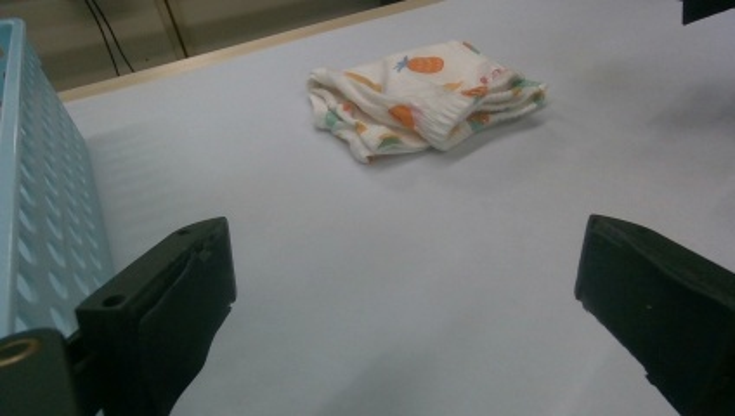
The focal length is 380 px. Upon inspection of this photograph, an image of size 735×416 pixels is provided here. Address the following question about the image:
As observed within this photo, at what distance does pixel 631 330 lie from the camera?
0.077m

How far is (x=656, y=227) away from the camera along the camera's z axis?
19.0 centimetres

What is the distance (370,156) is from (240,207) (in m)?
0.086

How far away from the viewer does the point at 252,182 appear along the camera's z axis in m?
0.234

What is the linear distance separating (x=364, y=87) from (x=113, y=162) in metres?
0.181

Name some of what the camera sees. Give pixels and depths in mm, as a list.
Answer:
- perforated light blue basket (33, 200): 121 mm
- cloth (425, 96): 243 mm

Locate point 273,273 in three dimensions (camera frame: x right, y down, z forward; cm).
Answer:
(-4.6, 3.1, 18.1)

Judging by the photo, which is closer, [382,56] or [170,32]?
[382,56]

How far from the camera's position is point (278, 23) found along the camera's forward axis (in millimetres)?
1515

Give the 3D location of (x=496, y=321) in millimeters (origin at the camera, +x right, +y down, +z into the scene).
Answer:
(54, 47, 156)

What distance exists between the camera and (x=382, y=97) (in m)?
0.244

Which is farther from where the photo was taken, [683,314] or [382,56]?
[382,56]

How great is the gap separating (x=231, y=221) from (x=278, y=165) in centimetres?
5.4

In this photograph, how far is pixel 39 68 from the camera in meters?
0.219

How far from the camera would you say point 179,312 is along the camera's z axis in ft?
0.229

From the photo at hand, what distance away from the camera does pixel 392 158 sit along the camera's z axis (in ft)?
0.805

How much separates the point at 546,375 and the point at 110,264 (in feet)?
0.659

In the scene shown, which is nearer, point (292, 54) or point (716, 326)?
point (716, 326)
